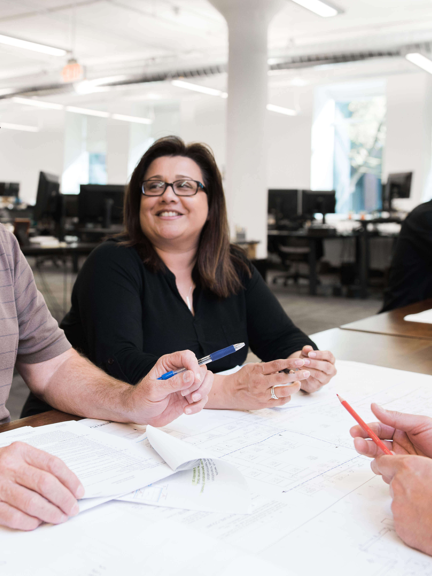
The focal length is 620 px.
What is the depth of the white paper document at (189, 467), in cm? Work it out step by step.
Endpoints: (117, 498), (249, 510)
Physical span ~ 18.8 cm
Span in pixels = sqrt((249 - 117)**2 + (510 - 498)**2) = 133 px
Distance from the camera = focal length * physical span / span in pixels = 620 * 18.8 / 133 = 87.6 cm
